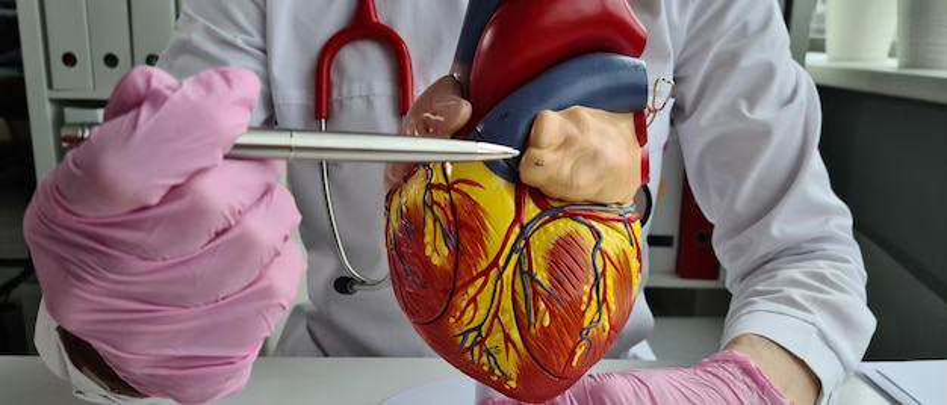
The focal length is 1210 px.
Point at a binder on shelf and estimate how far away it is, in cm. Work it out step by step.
Location: (695, 241)
Opposite edges: (686, 176), (701, 278)
Apparent span = √((701 - 686)² + (278 - 176)²) = 103 px
Actual span ≈ 7.5 cm
Distance = focal length · actual span / apparent span = 1210 · 7.5 / 103 = 88.1 cm
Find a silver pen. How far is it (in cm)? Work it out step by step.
Location: (341, 147)
Opposite edges: (59, 133), (518, 151)
Apparent span = √((518 - 59)² + (151 - 133)²) = 459 px
Actual span ≈ 14.2 cm
Distance = focal length · actual span / apparent span = 1210 · 14.2 / 459 = 37.4 cm
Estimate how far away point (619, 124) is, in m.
0.43
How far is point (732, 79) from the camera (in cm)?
57.7
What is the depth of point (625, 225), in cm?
43.4
